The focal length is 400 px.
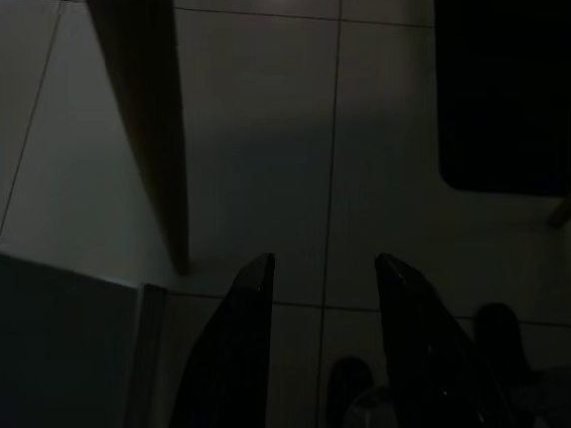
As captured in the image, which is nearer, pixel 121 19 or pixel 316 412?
pixel 121 19

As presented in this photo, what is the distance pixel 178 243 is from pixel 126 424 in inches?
9.92

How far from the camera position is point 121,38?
218mm

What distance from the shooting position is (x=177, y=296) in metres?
0.646

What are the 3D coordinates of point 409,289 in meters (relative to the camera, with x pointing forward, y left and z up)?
(0.086, -0.027, -0.017)

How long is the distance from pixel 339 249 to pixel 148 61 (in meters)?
0.494

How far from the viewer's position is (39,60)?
0.779 meters

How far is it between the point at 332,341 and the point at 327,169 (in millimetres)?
296

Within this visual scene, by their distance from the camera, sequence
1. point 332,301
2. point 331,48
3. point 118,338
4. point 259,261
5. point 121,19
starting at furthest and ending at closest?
point 331,48 → point 332,301 → point 118,338 → point 121,19 → point 259,261

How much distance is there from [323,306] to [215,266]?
18.8 cm

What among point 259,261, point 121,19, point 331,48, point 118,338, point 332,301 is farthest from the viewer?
point 331,48

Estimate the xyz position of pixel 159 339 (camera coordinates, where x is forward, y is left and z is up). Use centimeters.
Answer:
(62.5, 19.8, -19.7)

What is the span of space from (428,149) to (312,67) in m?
0.276

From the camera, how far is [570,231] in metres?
0.673

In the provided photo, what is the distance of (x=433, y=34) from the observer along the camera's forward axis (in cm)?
80.4

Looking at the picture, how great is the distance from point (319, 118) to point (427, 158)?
21.2 cm

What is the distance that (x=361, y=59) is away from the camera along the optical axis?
78.8 cm

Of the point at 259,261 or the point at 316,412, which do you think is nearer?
the point at 259,261

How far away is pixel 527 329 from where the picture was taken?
63.2 centimetres

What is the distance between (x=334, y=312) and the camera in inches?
25.35

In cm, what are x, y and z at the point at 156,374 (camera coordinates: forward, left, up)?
(61.5, 20.0, -25.0)

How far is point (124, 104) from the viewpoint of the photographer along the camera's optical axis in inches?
10.48
